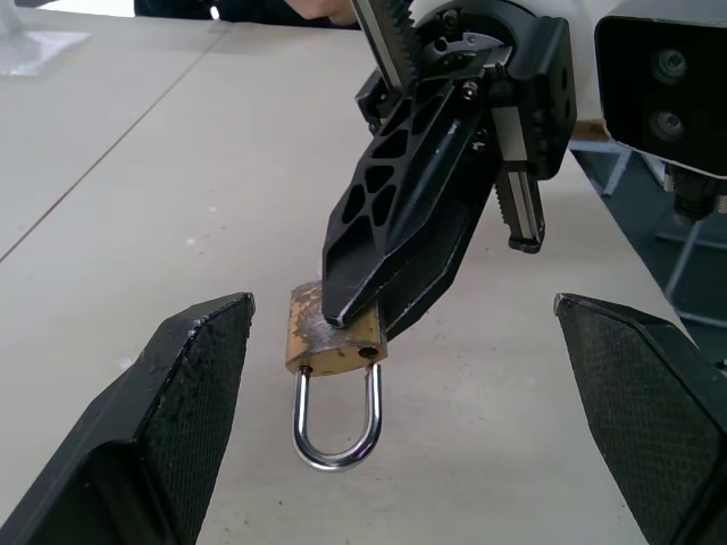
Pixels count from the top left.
How far apart, point to point, are the spot at pixel column 452, row 370 and the brass padlock at column 331, row 340 in millimetres? 132mm
Tell me how far into the scene the spot at pixel column 232, row 212 sits, measured from the camera. [millimetres] 303mm
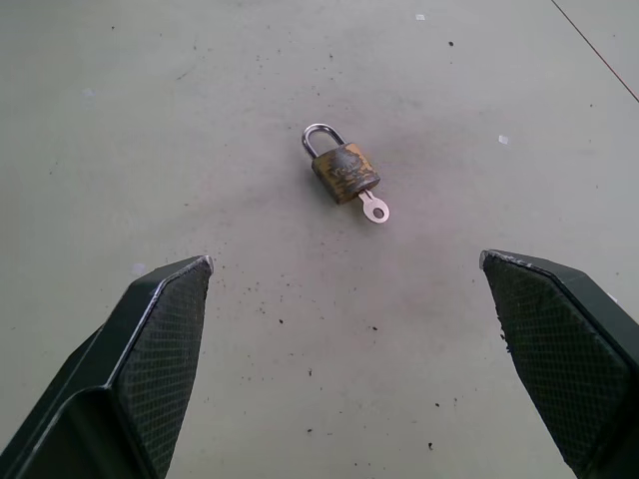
How far apart, point to point, are the spot at pixel column 567, row 404 and the key at column 374, row 209 in millimetres? 126mm
Tell me how far into the scene the spot at pixel column 362, row 193 sits, measured from the camera. [millimetres] 188mm
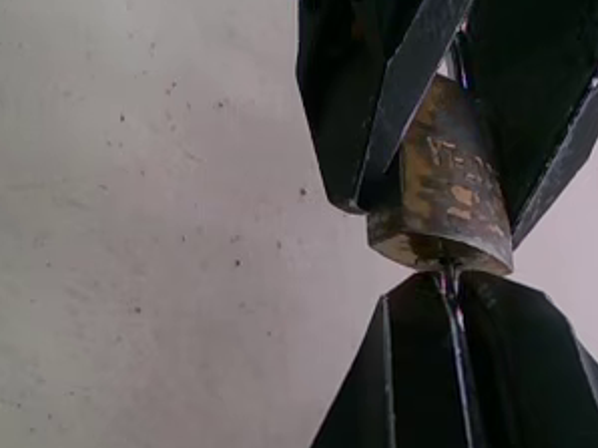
How far apart, point to point, are the thin key at column 454, row 292 and the spot at pixel column 113, row 65 in millimetres? 113mm
Tell me how far into the scene the thin key at column 454, row 292 sits, measured from the camera. [millimetres] 89mm
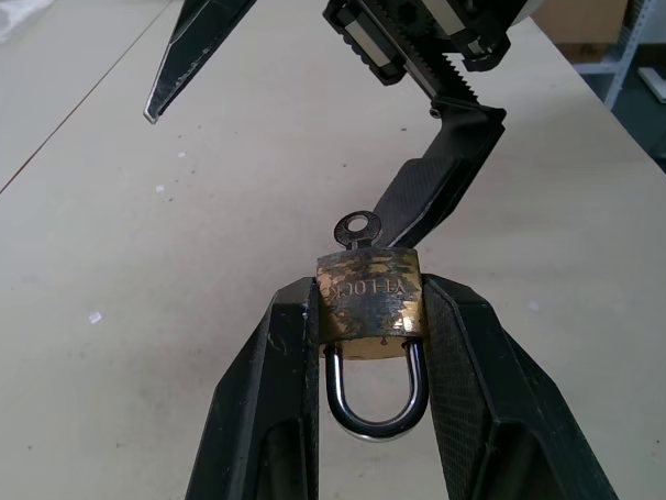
How far apart, point to point, are the brass padlock at column 369, row 302 and the spot at pixel column 663, row 351 in millimetres? 145mm
Tell me how far into the scene the brass padlock at column 369, row 302 sits, measured from the camera. [millimetres] 89mm
